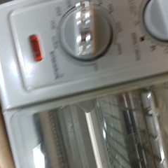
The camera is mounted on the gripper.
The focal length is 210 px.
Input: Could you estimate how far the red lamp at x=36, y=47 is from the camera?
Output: About 0.160 m from the camera.
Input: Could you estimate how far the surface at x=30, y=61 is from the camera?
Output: About 0.161 m from the camera.
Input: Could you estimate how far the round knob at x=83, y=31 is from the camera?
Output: About 0.135 m from the camera.
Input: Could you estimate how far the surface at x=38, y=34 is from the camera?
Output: About 0.159 m from the camera.
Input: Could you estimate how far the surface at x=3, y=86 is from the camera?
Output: About 0.165 m from the camera.
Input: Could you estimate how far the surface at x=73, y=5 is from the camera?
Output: About 0.156 m from the camera.
